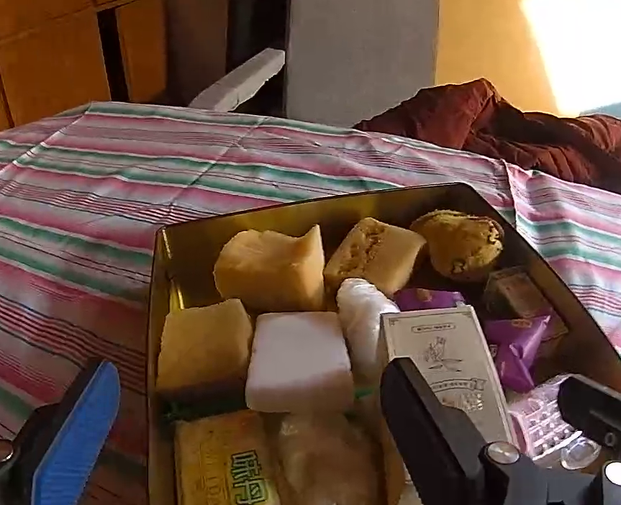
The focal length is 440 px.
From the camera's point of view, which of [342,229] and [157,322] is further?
[342,229]

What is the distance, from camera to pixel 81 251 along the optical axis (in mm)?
390

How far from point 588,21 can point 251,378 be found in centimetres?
111.0

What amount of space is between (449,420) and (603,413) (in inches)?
3.01

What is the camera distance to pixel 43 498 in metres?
0.061

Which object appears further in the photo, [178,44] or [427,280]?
[178,44]

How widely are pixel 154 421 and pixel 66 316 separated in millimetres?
170

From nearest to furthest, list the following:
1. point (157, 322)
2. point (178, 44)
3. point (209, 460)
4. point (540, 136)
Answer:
point (209, 460), point (157, 322), point (540, 136), point (178, 44)

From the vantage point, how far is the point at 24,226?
16.62 inches

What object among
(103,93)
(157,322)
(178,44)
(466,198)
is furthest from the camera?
(178,44)

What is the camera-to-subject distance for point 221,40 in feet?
4.372

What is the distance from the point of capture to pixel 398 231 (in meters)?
0.349

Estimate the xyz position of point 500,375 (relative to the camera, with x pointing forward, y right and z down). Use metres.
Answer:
(0.241, 0.115, 0.073)

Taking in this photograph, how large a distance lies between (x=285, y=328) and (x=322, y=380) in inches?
2.38

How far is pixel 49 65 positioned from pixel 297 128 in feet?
2.339

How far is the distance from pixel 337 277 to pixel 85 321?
20.2cm

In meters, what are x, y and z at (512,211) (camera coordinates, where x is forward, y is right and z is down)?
(0.440, 0.219, -0.042)

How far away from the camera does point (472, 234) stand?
12.67 inches

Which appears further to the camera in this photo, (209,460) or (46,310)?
(46,310)

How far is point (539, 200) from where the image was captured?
18.75 inches

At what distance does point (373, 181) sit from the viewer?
1.578 ft

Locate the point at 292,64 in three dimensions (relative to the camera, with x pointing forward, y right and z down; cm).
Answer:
(105.8, -3.6, -47.9)

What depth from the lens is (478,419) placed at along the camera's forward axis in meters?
0.172
